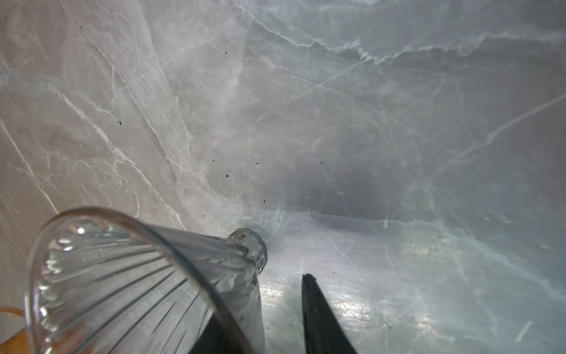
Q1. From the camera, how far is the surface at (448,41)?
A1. 8.9 cm.

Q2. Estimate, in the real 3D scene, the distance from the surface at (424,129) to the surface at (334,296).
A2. 10.1 cm.

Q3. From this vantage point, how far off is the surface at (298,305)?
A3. 13.1 cm.

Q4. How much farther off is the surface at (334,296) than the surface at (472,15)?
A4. 3.6 cm.

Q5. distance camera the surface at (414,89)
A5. 9.6 cm.

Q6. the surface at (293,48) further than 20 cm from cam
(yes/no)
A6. No.

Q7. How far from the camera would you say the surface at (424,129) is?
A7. 9.6 cm.

